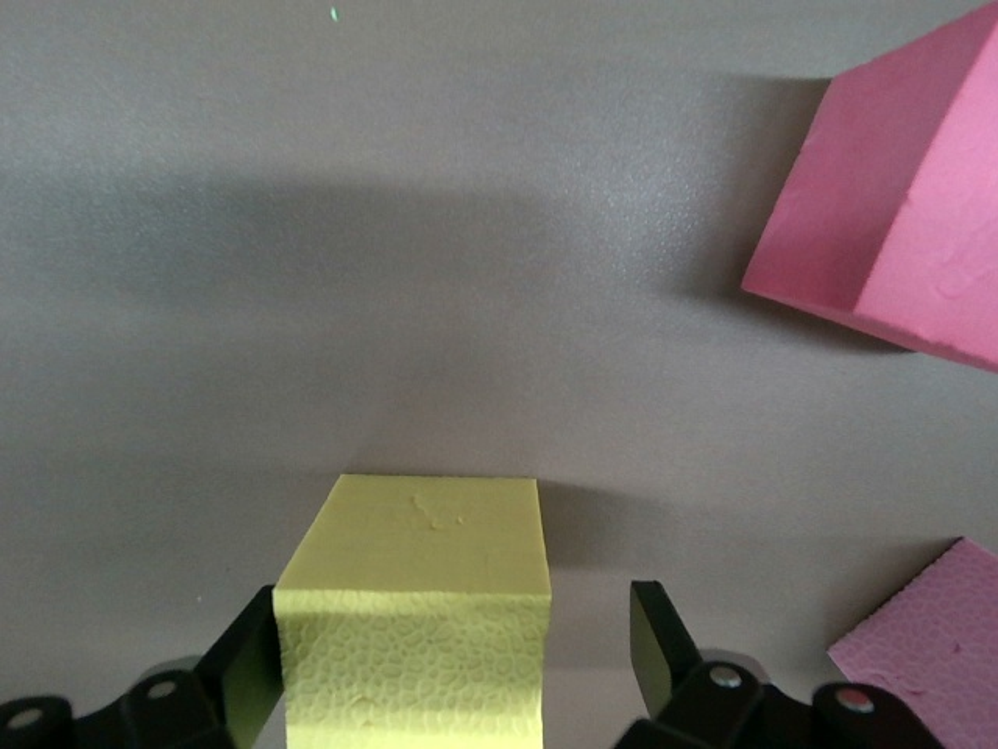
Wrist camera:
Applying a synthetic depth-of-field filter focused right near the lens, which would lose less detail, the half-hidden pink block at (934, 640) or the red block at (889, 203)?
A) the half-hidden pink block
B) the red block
B
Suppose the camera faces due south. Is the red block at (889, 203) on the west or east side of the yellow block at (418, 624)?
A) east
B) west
B
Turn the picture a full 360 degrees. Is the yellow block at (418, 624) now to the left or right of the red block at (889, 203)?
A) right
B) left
B
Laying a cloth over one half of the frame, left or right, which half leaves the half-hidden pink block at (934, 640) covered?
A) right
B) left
A
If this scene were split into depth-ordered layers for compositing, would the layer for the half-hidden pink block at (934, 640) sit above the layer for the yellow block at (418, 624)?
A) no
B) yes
A
